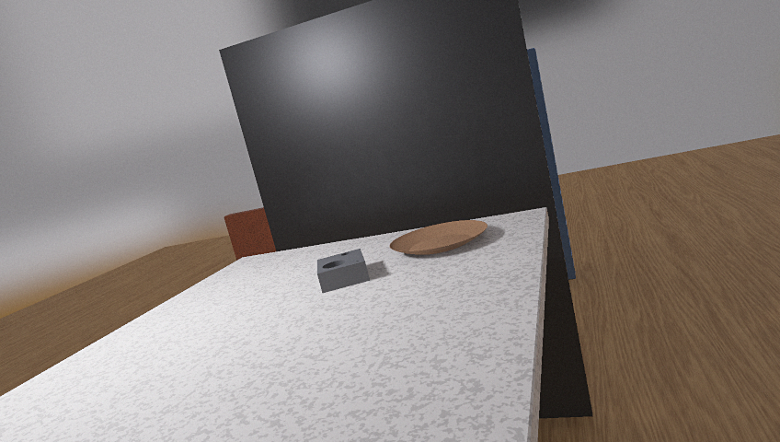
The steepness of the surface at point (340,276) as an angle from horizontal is 90°.
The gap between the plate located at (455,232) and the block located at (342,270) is 0.06 meters.
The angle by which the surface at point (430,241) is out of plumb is 88°.
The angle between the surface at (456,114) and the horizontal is 90°.
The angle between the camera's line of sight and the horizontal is 11°.
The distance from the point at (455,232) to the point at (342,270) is 0.29 meters.
